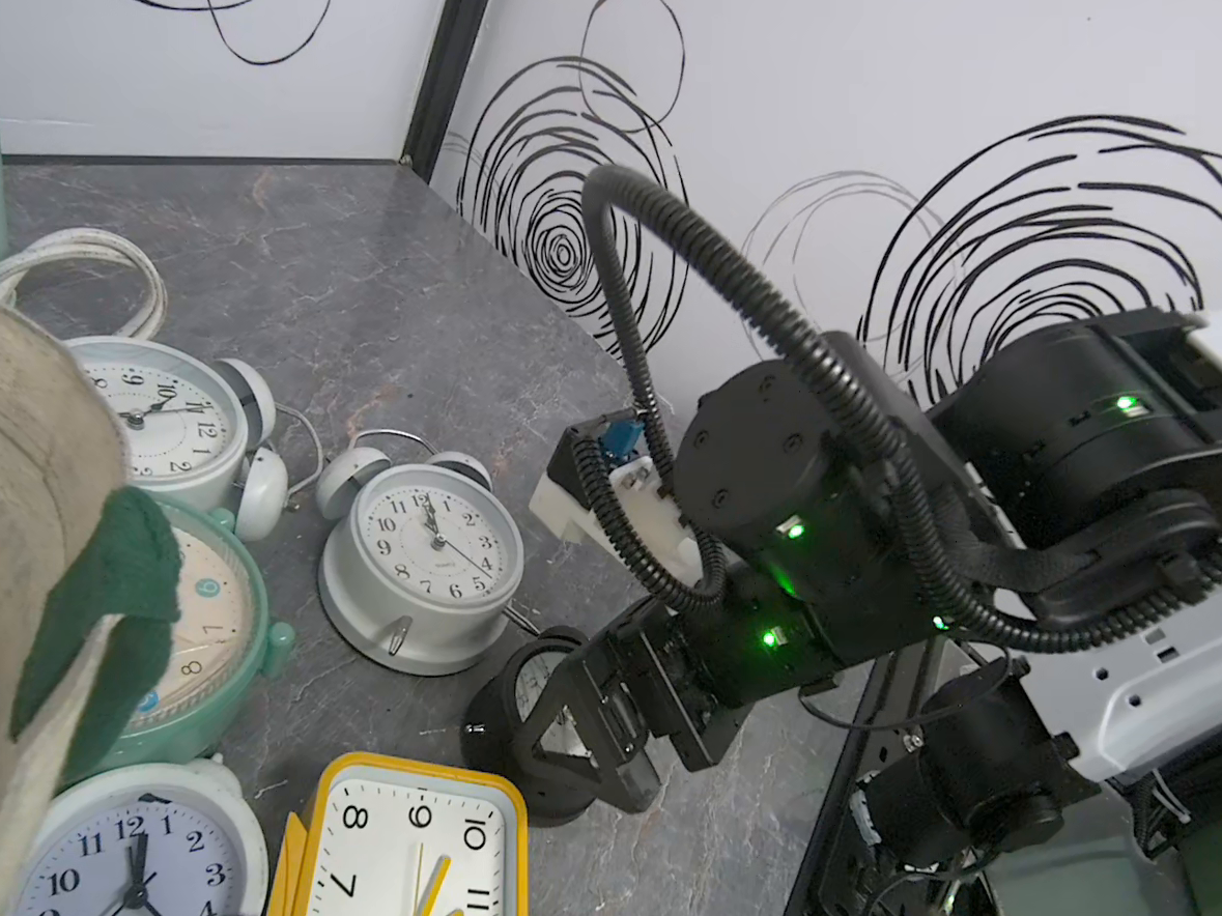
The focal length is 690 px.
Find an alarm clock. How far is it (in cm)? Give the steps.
Pixel: (422, 553)
Edge pixels: (420, 463), (420, 675)
Apparent span = 675 - 463 = 212 px
Real span ≈ 12.1 cm
Depth = focal length * real span / apparent span = 690 * 12.1 / 212 = 39.4 cm
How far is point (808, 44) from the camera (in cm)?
61.0
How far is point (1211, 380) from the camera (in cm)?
21.7
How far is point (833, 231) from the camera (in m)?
0.652
